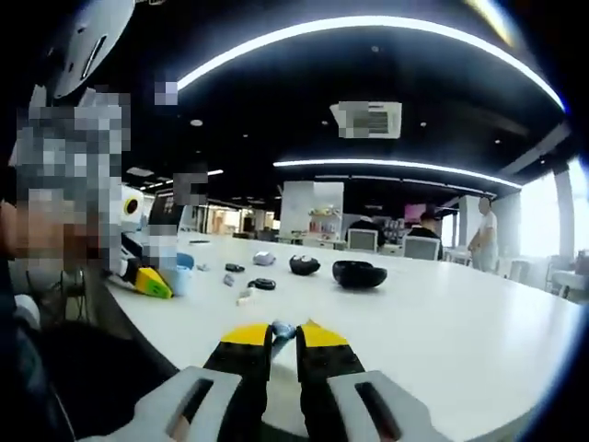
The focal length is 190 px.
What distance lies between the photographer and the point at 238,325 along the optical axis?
0.163m

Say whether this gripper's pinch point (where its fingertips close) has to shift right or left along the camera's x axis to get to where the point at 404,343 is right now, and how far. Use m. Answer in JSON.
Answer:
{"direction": "right", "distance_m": 0.095}

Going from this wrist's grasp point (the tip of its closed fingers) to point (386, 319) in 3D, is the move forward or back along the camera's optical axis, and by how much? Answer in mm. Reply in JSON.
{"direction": "forward", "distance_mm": 61}

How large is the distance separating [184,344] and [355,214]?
5.340 m

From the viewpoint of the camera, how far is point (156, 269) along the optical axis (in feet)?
0.652

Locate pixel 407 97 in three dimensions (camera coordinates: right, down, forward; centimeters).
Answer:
(143.3, -162.8, 156.4)

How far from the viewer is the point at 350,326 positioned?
0.176m

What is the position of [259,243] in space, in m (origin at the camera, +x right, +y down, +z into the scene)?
(-0.166, 0.064, 1.162)

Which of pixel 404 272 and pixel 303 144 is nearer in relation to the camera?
pixel 404 272

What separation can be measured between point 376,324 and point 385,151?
12.410ft

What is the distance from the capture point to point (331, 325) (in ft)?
0.590

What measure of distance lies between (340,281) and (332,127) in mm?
2984

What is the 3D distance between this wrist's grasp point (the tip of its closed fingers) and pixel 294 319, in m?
0.073

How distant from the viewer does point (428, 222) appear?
1.966m

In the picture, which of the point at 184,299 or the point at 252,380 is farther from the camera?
the point at 184,299

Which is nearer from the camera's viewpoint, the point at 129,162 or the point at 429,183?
the point at 129,162

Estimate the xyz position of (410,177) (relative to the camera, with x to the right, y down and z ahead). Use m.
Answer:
(3.271, -1.479, 4.250)

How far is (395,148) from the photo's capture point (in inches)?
114.23

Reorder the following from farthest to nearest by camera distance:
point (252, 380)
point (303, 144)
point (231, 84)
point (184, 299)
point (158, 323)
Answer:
1. point (303, 144)
2. point (231, 84)
3. point (184, 299)
4. point (158, 323)
5. point (252, 380)

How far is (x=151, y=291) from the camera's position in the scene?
0.579ft

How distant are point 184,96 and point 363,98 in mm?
2433

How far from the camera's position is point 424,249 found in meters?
1.642

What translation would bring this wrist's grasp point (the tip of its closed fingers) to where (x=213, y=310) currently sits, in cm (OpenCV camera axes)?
(-9.0, 2.8, 5.8)

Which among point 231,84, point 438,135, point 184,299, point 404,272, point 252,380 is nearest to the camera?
point 252,380

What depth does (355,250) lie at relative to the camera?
268.7cm

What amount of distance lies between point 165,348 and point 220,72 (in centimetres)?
261.7

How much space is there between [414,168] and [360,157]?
150.9cm
